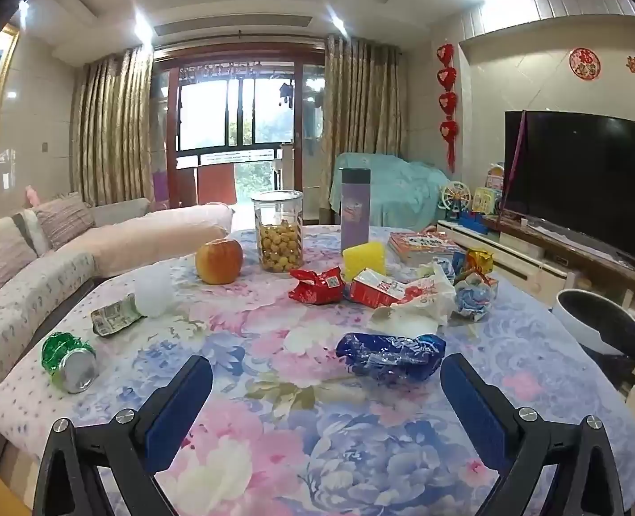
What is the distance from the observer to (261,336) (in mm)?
333

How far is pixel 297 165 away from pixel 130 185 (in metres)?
1.509

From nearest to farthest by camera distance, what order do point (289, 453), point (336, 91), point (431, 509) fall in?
point (431, 509) → point (289, 453) → point (336, 91)

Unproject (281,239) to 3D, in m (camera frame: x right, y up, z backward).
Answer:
(-0.066, 0.034, -0.517)

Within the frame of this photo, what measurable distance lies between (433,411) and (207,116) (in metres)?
3.569

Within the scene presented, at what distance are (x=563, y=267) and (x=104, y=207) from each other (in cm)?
305.4

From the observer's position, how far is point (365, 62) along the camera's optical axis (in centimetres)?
217.4

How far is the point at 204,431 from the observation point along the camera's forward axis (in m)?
0.192

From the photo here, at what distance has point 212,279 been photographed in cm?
47.1

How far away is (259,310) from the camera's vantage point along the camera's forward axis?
0.392 m

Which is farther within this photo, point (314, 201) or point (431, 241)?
point (314, 201)

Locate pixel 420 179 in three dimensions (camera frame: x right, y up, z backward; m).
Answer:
(0.775, 0.609, -2.001)

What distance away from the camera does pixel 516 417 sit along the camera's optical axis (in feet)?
0.181

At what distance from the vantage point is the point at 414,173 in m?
2.075

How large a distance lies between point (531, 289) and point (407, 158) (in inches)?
74.55

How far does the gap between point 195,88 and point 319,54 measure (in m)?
1.543

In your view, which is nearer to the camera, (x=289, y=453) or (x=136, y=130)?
(x=289, y=453)

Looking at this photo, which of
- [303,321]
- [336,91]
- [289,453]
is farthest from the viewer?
[336,91]

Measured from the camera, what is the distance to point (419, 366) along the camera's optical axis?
245 millimetres

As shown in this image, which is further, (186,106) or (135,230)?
(186,106)

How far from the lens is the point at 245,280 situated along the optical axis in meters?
0.493

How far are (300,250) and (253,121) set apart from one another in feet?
10.408

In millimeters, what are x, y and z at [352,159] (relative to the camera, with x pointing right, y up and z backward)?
(296, 863, -2366)
